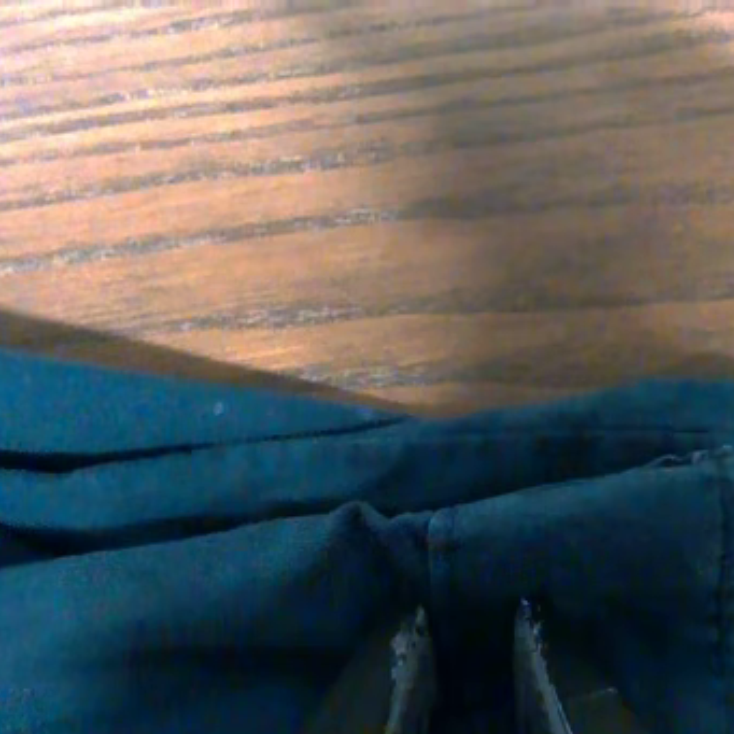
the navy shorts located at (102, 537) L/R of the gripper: Left.
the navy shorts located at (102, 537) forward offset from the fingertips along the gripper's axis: 18 millimeters.
